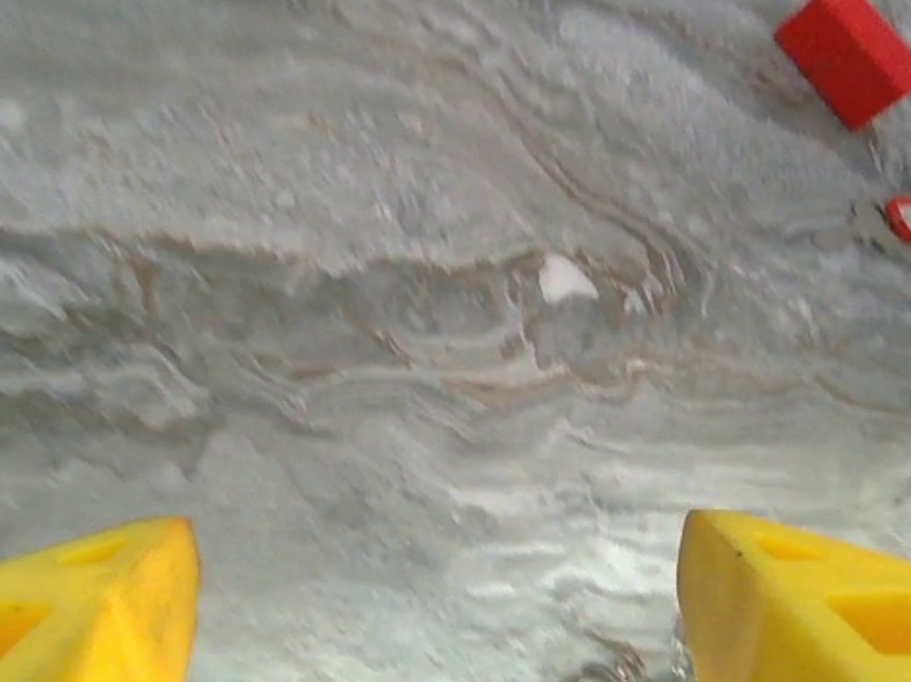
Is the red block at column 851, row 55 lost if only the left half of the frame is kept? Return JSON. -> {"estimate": "yes"}
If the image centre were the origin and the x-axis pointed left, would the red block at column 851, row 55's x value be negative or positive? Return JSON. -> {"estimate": "negative"}
